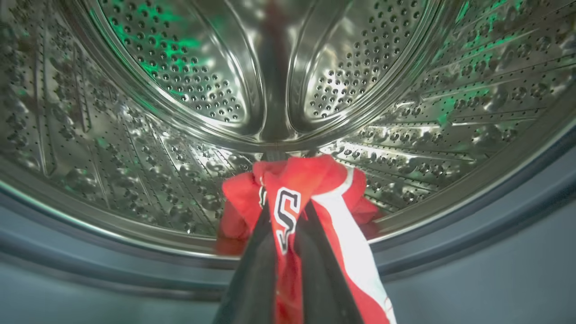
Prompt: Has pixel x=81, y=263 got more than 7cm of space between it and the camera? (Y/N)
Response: Y

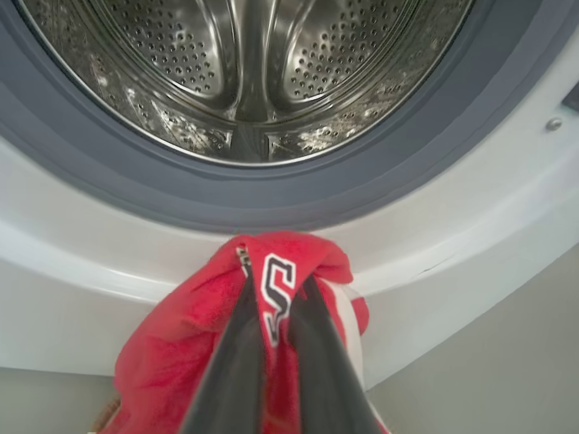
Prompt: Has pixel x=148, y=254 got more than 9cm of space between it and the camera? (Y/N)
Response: Y

